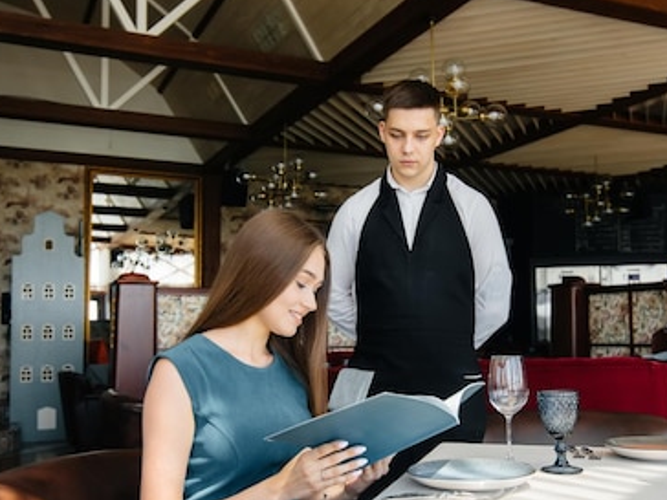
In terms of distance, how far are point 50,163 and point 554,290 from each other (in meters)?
6.54

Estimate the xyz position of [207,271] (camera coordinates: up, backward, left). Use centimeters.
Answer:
(-30, -1070, 167)

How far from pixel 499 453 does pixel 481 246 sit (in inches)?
34.1

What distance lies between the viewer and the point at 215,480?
4.57ft

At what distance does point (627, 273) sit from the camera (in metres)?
12.1

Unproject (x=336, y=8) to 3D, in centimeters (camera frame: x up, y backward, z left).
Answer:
(203, -681, -3)

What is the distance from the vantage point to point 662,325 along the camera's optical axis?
246 inches

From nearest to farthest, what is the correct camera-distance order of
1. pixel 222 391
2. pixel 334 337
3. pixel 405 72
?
pixel 222 391, pixel 334 337, pixel 405 72

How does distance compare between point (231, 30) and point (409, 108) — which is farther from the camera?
point (231, 30)

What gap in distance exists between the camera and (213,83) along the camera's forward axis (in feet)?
31.4

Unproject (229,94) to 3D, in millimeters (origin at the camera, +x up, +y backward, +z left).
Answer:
(1798, -9372, 1192)

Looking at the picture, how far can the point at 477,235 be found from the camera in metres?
2.39

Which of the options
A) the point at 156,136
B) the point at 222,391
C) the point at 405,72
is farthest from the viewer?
the point at 156,136

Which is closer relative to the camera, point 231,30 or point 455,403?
point 455,403

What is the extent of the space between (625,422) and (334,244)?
1.02 m

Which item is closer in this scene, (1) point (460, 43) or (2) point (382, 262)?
(2) point (382, 262)

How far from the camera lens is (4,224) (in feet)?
32.5

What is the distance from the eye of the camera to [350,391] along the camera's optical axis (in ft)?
5.31

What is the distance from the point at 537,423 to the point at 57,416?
771 centimetres

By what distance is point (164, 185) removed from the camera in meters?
11.2

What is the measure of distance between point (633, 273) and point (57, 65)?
28.4 ft

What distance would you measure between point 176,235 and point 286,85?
12.4 ft

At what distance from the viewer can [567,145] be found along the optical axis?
9.95 meters
